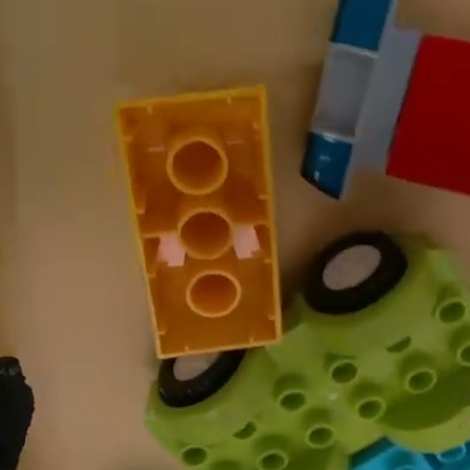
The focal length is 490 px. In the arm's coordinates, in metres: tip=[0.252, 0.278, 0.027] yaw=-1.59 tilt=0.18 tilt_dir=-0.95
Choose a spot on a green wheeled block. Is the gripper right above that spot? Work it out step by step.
Green wheeled block: pixel (326, 400)
Where the gripper would land: (232, 304)
Gap right in the image ≈ 0.027 m
Gap up in the image ≈ -0.034 m
Image right, in the arm's axes = (cos(yaw), sin(yaw)) = (cos(-1.59), sin(-1.59)) = (-0.019, -1.000)
Image up, in the arm's axes = (-sin(yaw), cos(yaw)) = (1.000, -0.019)
Move = gap right * image right + gap up * image up = 0.027 * (-0.019, -1.000) + (-0.034) * (1.000, -0.019) = (-0.035, -0.026) m
New position = tip + move = (0.252, 0.278) + (-0.035, -0.026) = (0.217, 0.252) m
Distance to move = sqrt((-0.035)^2 + (-0.026)^2) = 0.044 m
Lined up (within 0.02 m)? 0.044 >= 0.02, so no
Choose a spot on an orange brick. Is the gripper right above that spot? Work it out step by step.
Orange brick: pixel (202, 199)
Where the gripper would land: (232, 304)
Gap right in the image ≈ -0.006 m
Gap up in the image ≈ 0.027 m
Image right, in the arm's axes = (cos(yaw), sin(yaw)) = (cos(-1.59), sin(-1.59)) = (-0.019, -1.000)
Image up, in the arm's axes = (-sin(yaw), cos(yaw)) = (1.000, -0.019)
Move = gap right * image right + gap up * image up = -0.006 * (-0.019, -1.000) + 0.027 * (1.000, -0.019) = (0.027, 0.005) m
New position = tip + move = (0.252, 0.278) + (0.027, 0.005) = (0.279, 0.283) m
Distance to move = sqrt(0.027^2 + 0.005^2) = 0.027 m
Lined up (within 0.02 m)? 0.027 >= 0.02, so no
